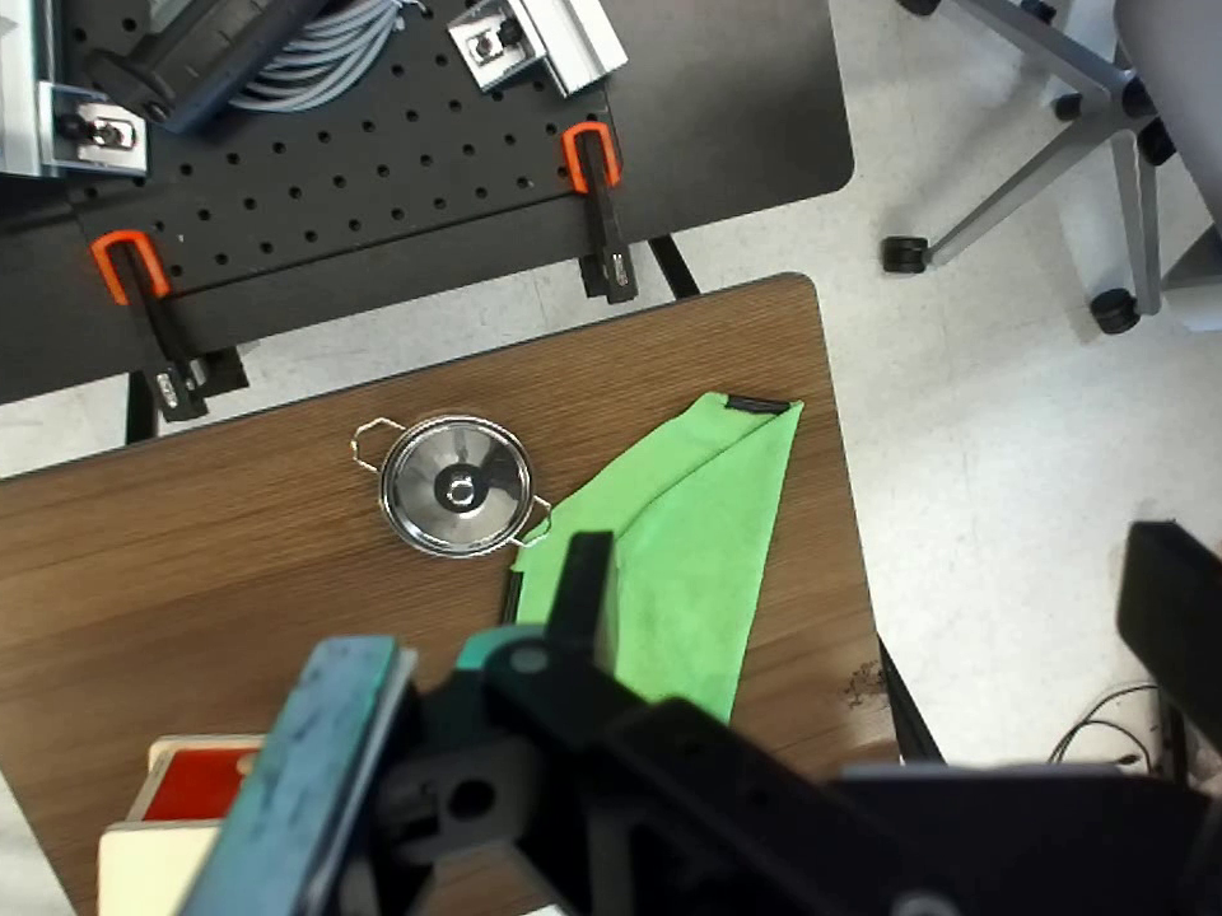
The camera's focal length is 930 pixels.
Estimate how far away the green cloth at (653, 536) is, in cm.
69.5
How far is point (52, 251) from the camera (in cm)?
52.7
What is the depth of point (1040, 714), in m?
1.65
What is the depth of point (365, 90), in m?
0.54
